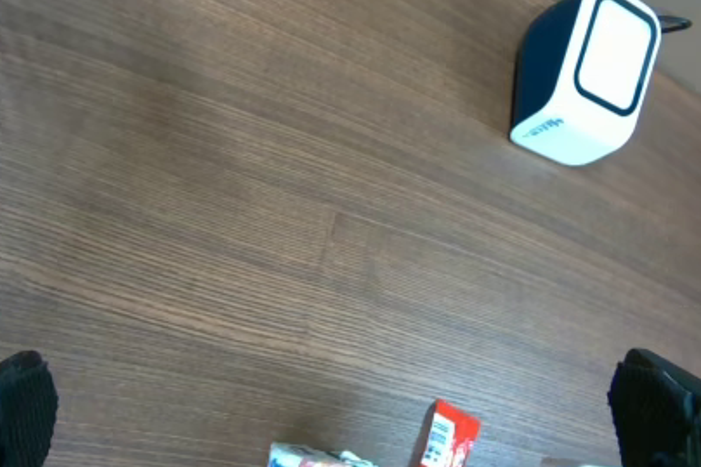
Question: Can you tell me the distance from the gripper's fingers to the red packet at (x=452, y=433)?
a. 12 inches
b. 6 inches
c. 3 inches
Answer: a

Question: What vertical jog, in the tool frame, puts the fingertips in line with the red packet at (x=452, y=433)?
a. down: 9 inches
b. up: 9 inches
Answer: a

